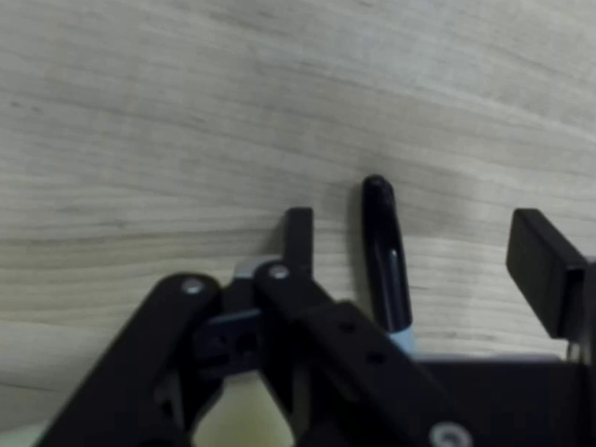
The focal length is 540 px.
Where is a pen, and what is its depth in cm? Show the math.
Position in the image: (385, 256)
Edges: (365, 267), (405, 261)
Size in pixels = sqrt((405 - 365)^2 + (267 - 261)^2) = 40 px
True size ≈ 1.2 cm
Distance from the camera = focal length * true size / size in pixels = 540 * 1.2 / 40 = 16.2 cm
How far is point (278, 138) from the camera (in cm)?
15.7
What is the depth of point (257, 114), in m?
0.154
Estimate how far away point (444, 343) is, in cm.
19.0
